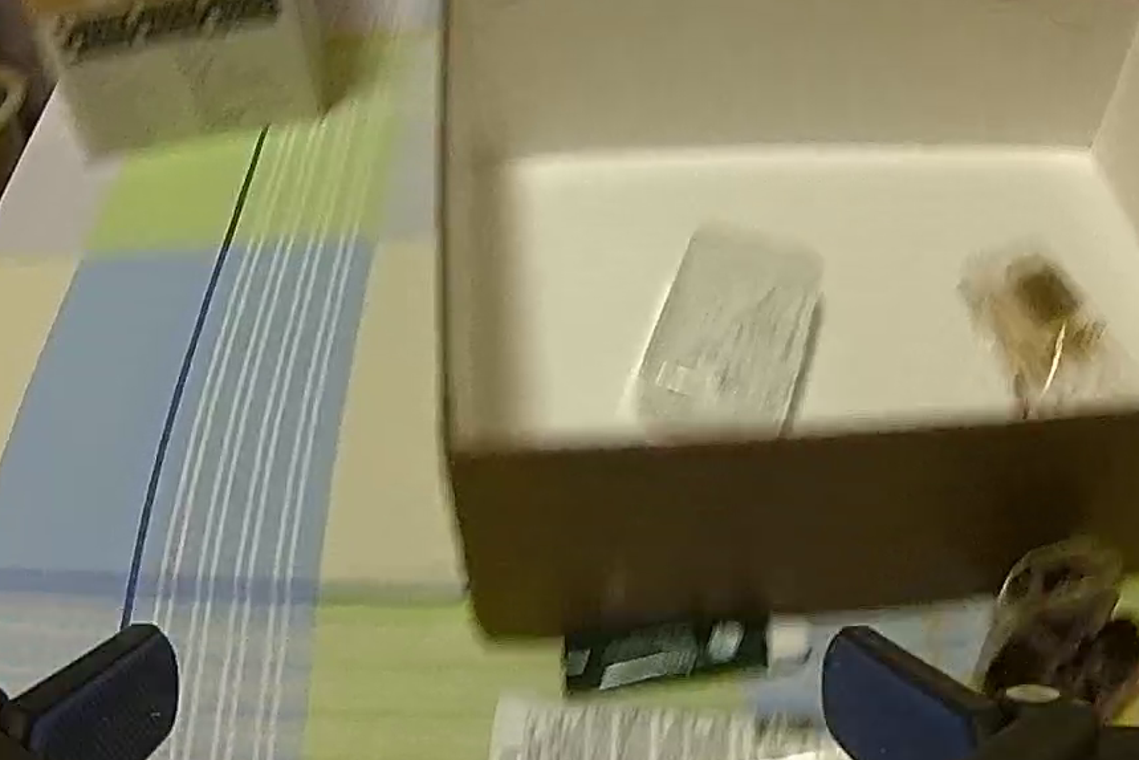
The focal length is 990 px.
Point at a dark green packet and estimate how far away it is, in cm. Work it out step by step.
Position in the image: (659, 647)
Endpoints: (563, 665), (809, 635)
Span in pixels = √((809 − 563)² + (665 − 635)²) = 248 px
True span ≈ 8.3 cm
Distance from the camera = focal length × true span / span in pixels = 990 × 8.3 / 248 = 33.1 cm
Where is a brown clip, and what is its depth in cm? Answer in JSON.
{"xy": [1037, 320], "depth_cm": 36.4}
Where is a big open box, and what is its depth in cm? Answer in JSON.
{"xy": [890, 480], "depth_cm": 24.7}
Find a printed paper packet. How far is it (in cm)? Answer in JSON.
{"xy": [639, 750], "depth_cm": 30.0}
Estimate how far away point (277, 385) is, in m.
0.395
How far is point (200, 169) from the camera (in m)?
0.478
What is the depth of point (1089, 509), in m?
0.269
